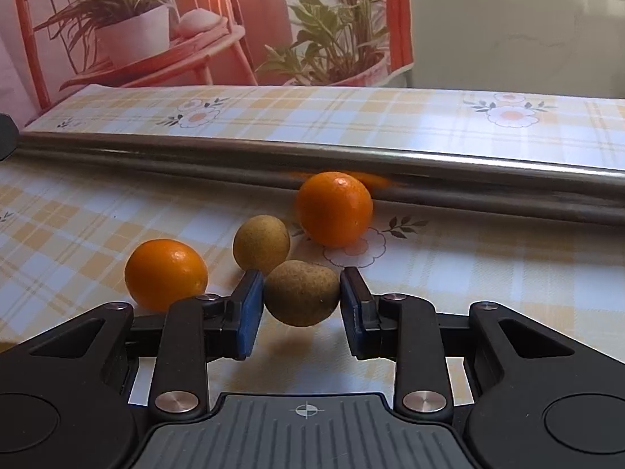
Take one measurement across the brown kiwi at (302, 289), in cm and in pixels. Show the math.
Real size ≈ 2.2 cm
Edges: (302, 261), (302, 327)
Apparent size = 327 - 261 = 66 px
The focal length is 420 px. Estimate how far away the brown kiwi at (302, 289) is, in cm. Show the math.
Distance from the camera = focal length × real size / apparent size = 420 × 2.2 / 66 = 14.0 cm
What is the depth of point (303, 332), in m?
0.170
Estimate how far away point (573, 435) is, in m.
0.042
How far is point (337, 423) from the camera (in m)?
0.052
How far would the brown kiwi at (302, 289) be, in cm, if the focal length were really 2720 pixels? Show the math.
Distance from the camera = focal length × real size / apparent size = 2720 × 2.2 / 66 = 90.7 cm
